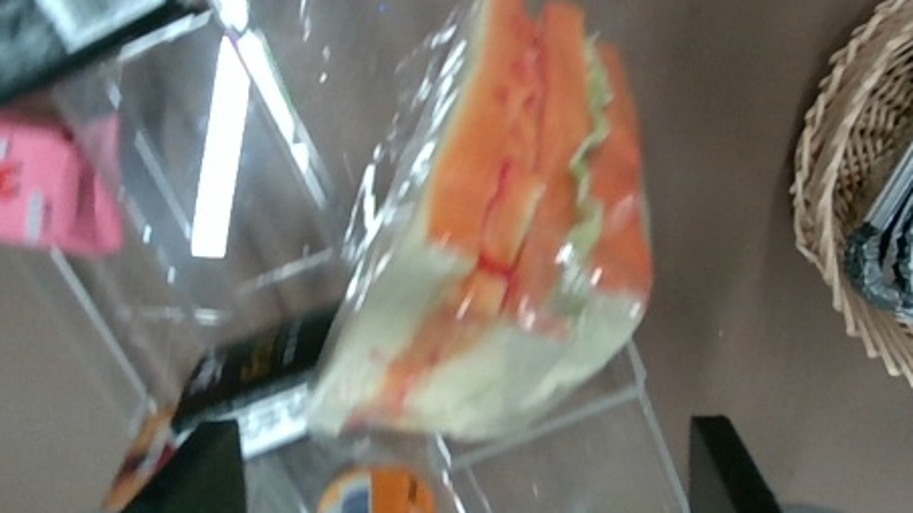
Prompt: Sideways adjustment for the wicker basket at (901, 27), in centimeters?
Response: Right: 17.8cm

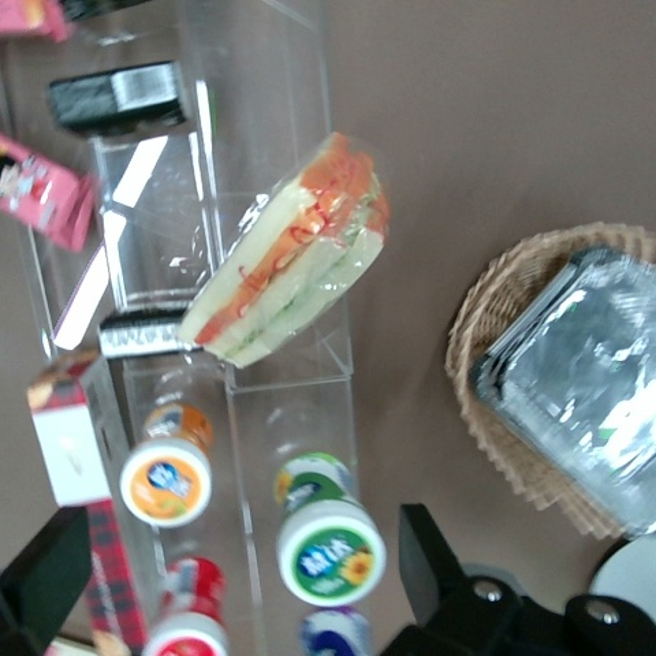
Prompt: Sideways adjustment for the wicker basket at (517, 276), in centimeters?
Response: Right: 20.9cm

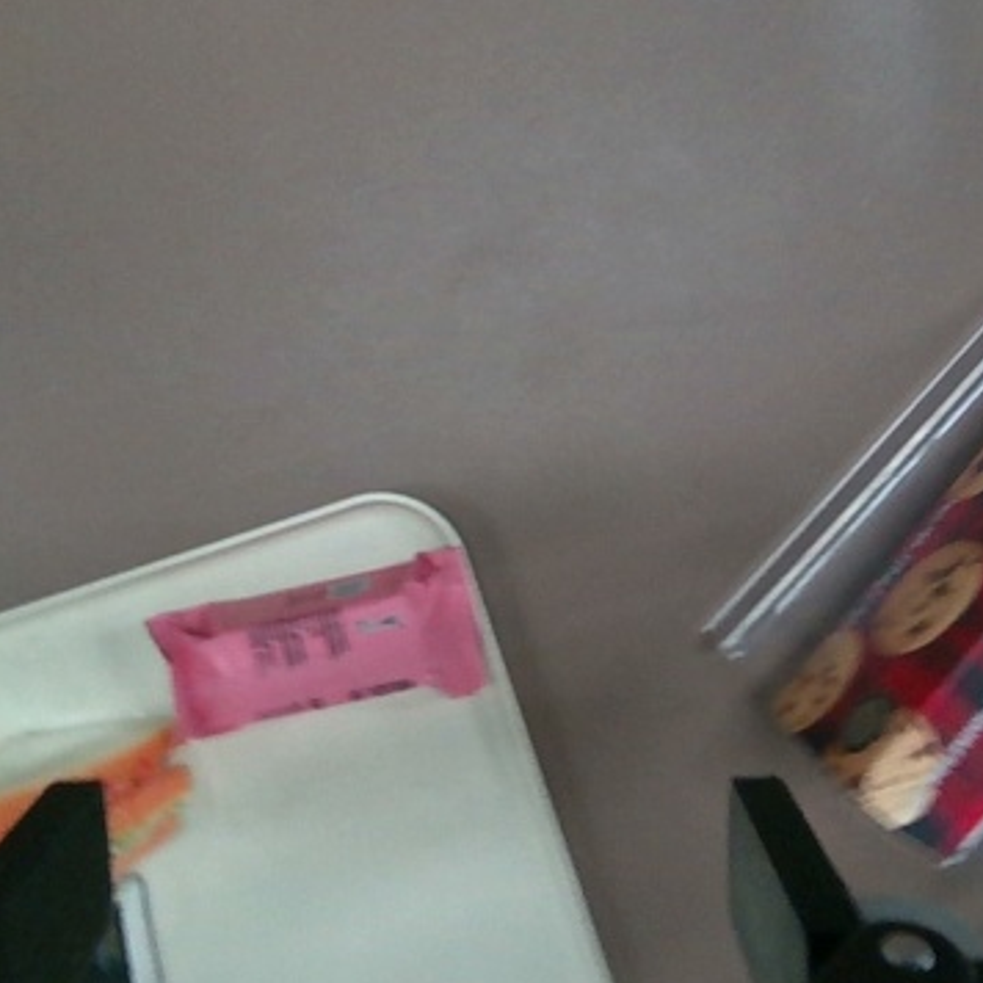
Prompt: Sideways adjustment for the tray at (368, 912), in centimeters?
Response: Left: 4.4cm

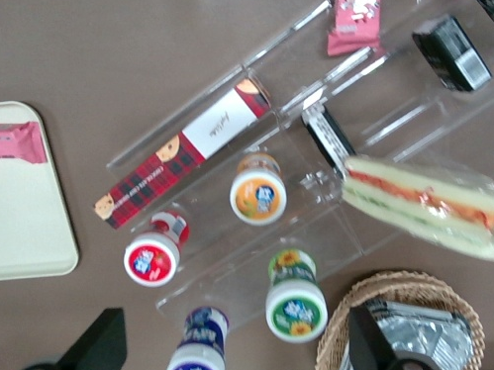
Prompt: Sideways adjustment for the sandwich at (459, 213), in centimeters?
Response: Right: 16.4cm

